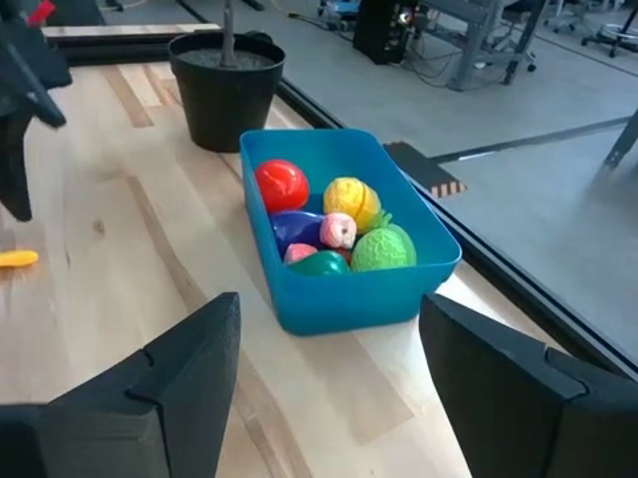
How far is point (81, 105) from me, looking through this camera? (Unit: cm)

It's 50.1 cm away.

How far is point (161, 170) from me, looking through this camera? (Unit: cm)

It's 42.5 cm away.

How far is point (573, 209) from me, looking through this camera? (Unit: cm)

It's 211.8 cm away.

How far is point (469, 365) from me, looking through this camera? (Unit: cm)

It's 8.5 cm away.

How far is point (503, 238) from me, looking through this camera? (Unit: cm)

It's 187.0 cm away.

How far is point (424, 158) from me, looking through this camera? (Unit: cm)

It's 223.1 cm away.

